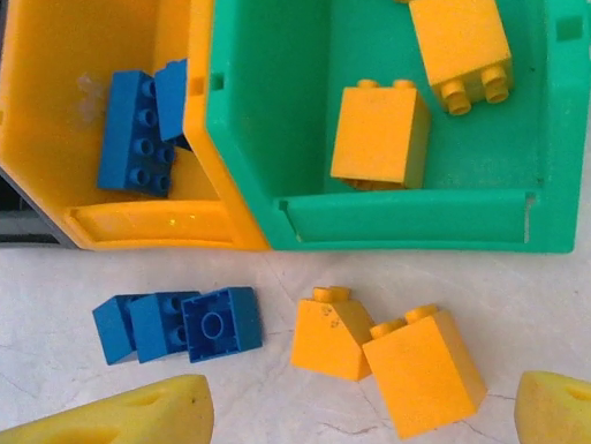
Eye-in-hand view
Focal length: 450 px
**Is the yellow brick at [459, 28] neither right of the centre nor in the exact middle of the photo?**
no

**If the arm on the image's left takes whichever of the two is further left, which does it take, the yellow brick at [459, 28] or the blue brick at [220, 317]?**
the blue brick

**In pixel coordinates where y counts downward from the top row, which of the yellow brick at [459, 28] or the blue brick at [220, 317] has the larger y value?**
the blue brick

